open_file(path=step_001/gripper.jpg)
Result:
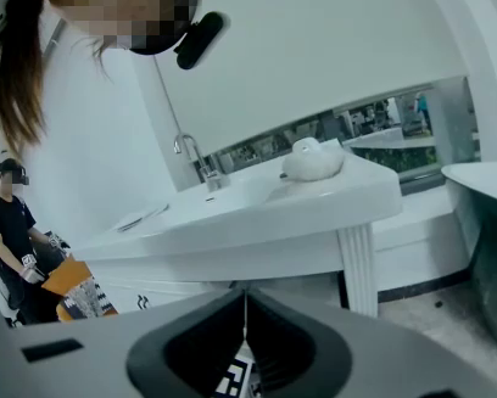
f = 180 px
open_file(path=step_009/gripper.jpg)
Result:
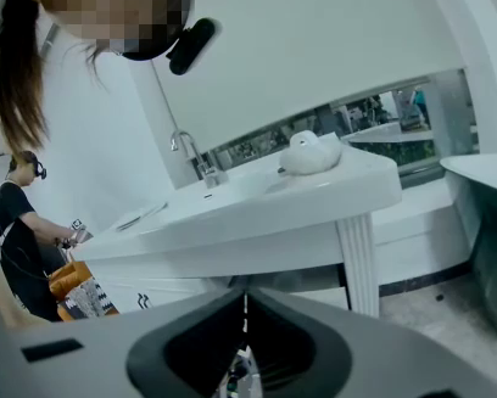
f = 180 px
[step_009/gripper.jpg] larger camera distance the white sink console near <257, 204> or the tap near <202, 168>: the tap
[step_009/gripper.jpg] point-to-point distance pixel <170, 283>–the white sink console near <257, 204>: 0.342 m
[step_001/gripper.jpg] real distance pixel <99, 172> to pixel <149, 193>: 0.531 m
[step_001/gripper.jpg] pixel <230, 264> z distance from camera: 0.321 m
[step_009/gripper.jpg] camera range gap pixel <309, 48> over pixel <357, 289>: 0.376 m
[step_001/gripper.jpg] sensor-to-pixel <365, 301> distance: 0.260 m
